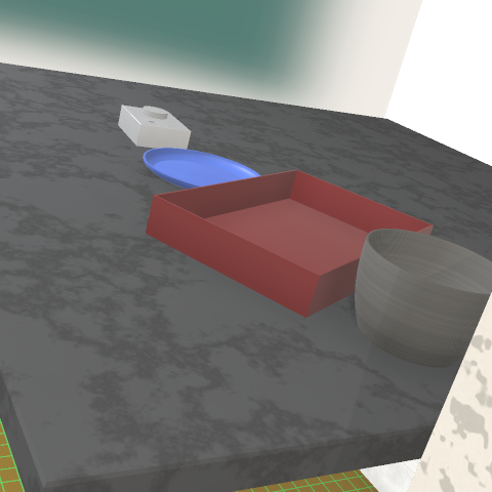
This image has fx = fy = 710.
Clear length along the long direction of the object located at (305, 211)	28.6 cm
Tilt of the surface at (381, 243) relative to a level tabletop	88°
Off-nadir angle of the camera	69°
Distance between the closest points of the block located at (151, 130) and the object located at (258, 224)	18.8 cm
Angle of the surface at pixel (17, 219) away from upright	90°
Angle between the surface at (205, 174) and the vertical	90°
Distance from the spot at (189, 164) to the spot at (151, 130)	8.3 cm
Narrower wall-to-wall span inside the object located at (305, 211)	18.9 cm
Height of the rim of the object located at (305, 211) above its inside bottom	4.0 cm
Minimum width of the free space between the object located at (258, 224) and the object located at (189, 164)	1.2 cm
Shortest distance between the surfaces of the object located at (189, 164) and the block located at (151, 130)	3.9 cm
